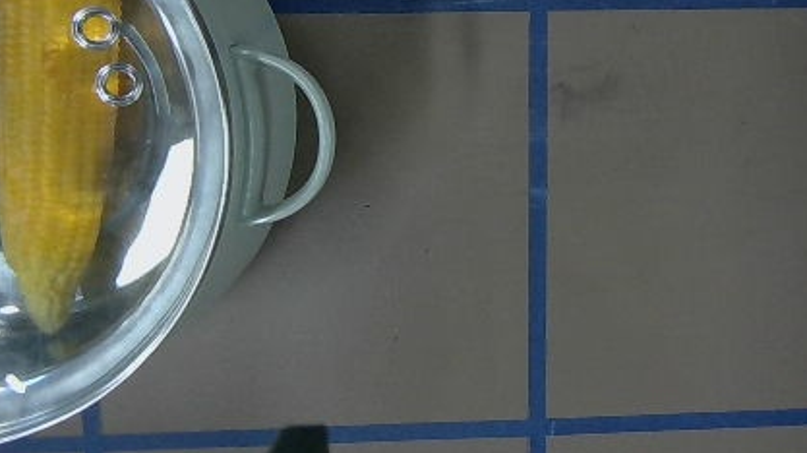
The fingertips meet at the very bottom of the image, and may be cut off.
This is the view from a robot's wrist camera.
(1) How far ahead of the fingertips, along the gripper's axis, is the corn?
Solution: Around 22.4 cm forward.
(2) What's the fingertip-to-target distance if the target is the pot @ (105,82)?
Solution: Approximately 30.9 cm.
(3) The corn, left or right of the fingertips, and how much?
Solution: It comes to 21.5 cm left.
